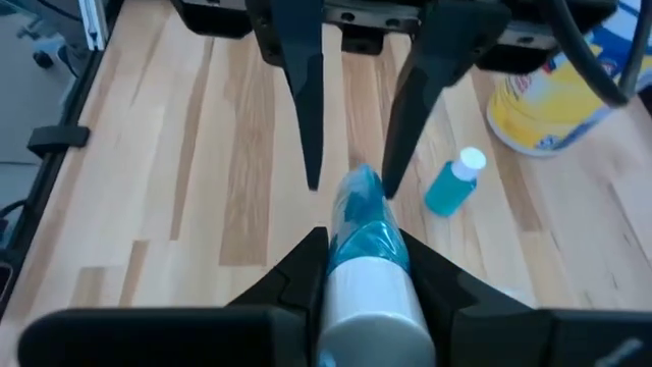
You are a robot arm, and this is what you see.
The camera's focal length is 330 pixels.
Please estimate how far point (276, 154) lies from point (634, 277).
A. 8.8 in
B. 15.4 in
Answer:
B. 15.4 in
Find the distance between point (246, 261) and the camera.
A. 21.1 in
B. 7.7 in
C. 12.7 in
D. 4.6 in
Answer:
C. 12.7 in
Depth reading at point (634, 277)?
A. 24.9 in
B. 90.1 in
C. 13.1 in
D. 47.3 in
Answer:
C. 13.1 in
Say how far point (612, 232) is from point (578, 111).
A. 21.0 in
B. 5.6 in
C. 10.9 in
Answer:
B. 5.6 in
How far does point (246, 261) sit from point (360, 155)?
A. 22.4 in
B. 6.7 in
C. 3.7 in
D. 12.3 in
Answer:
B. 6.7 in
